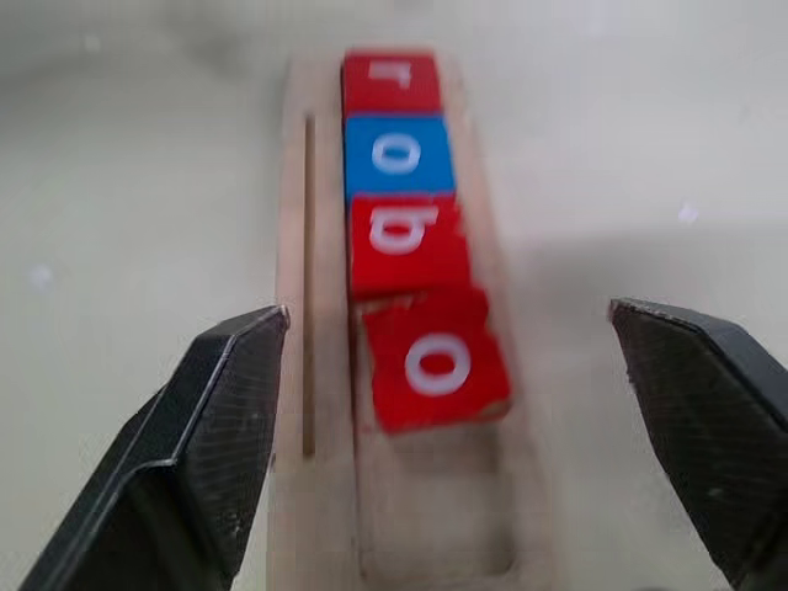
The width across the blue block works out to 0.032 m.
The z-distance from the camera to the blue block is 0.145 m.
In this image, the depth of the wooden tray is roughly 0.104 m.
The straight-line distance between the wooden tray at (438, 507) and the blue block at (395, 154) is 0.097 m.
